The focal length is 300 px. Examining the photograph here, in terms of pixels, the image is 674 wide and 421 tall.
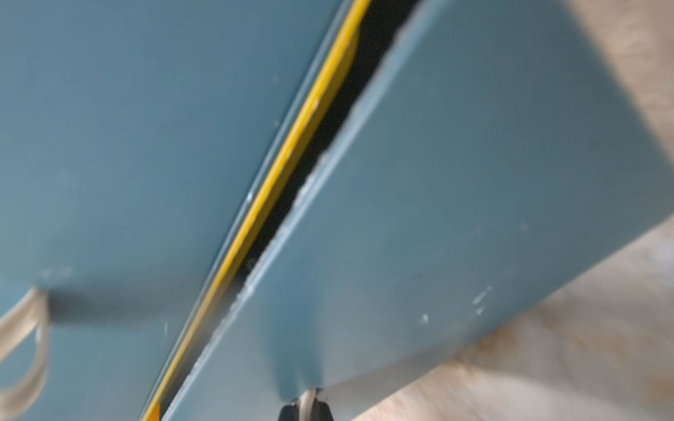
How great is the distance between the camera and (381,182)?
4.5 centimetres

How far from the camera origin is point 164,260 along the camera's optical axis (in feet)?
0.19

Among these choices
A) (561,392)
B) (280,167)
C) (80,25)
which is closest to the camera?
(80,25)

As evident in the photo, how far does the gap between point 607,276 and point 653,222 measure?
0.045ft

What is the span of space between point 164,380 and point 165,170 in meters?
0.09

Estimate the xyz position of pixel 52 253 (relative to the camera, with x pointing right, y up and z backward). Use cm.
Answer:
(-5.1, -0.7, -4.9)

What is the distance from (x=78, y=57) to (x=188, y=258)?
0.04m

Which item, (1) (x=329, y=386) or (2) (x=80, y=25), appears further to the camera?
(1) (x=329, y=386)

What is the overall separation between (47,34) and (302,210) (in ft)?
0.12

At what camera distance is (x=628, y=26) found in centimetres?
8.8

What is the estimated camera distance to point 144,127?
4.1cm

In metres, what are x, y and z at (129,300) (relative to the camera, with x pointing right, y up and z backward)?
(-0.048, -0.019, -0.064)

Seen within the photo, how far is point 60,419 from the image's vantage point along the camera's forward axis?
95 millimetres

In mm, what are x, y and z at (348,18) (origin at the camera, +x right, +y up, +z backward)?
(1, 24, -43)

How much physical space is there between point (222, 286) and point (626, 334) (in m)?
0.09

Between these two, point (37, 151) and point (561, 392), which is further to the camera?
point (561, 392)

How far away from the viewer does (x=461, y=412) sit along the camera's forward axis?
9.3cm

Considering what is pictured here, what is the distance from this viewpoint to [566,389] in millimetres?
77

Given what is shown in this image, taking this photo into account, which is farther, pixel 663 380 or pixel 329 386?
pixel 329 386

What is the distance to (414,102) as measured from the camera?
0.132 feet

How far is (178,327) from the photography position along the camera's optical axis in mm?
77

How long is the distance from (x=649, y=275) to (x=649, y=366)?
0.02 metres

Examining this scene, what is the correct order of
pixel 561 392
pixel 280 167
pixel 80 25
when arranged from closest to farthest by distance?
1. pixel 80 25
2. pixel 280 167
3. pixel 561 392
